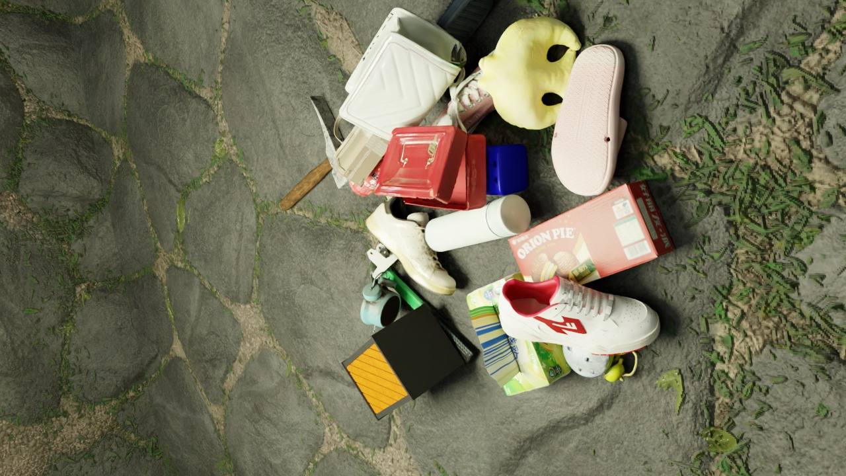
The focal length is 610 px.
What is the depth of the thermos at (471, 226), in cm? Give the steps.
Edge pixels: (425, 239), (529, 210)
Actual size parallel to the image plane ≈ 19.0 cm
Size in the image = sqrt((529 - 425)^2 + (239 - 210)^2) = 108 px
Depth = focal length * actual size / size in the image = 610 * 19.0 / 108 = 107.3 cm
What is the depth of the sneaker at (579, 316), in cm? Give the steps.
Edge pixels: (499, 300), (659, 332)
Actual size parallel to the image plane ≈ 24.4 cm
Size in the image = sqrt((659 - 499)^2 + (332 - 300)^2) = 163 px
Depth = focal length * actual size / size in the image = 610 * 24.4 / 163 = 91.3 cm
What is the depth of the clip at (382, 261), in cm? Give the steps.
Edge pixels: (371, 276), (395, 255)
Actual size parallel to the image plane ≈ 6.7 cm
Size in the image = sqrt((395 - 371)^2 + (276 - 255)^2) = 32 px
Depth = focal length * actual size / size in the image = 610 * 6.7 / 32 = 127.7 cm
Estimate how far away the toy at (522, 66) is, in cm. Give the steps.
Edge pixels: (545, 16), (509, 123)
Actual size parallel to the image plane ≈ 17.2 cm
Size in the image = sqrt((545 - 509)^2 + (123 - 16)^2) = 113 px
Depth = focal length * actual size / size in the image = 610 * 17.2 / 113 = 92.8 cm
